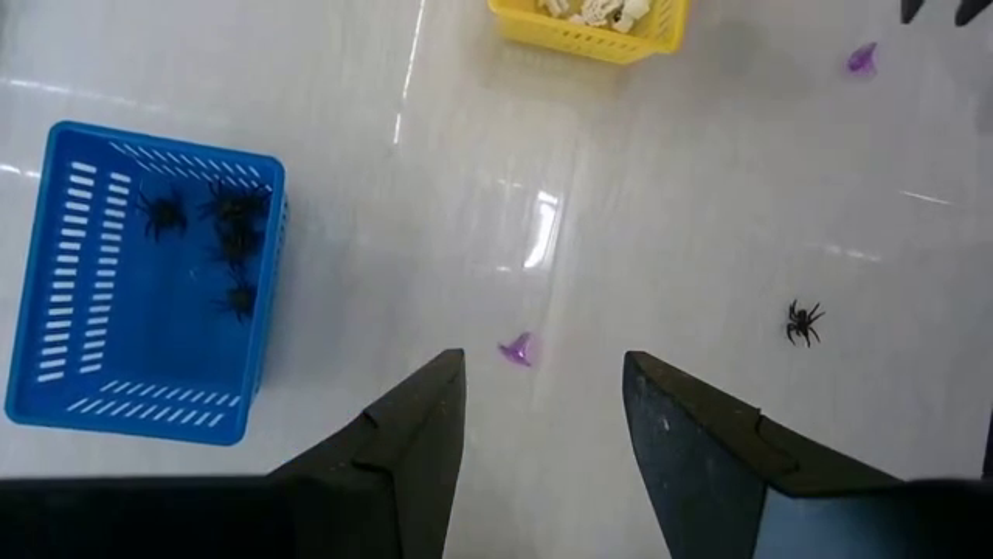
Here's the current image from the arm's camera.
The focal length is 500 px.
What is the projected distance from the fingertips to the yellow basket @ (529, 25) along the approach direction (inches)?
Still 9.2 in.
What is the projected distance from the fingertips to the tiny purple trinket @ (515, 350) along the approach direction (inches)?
Still 8.1 in.
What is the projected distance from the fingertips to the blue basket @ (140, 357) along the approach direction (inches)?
Still 6.8 in.
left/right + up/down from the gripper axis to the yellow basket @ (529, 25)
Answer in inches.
Move 0.2 in right and 3.9 in up.
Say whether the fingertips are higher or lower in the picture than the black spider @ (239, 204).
The fingertips are lower in the picture.
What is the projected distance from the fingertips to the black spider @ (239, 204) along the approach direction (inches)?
Still 8.1 in.
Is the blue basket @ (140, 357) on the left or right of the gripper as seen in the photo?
I'd say left.
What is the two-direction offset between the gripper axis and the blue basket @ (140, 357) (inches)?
Shift 9.1 in left and 3.5 in down.
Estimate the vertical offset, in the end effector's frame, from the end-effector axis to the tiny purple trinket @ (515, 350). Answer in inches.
Move the gripper 3.9 in down.
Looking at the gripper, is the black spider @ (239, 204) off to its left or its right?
Left!
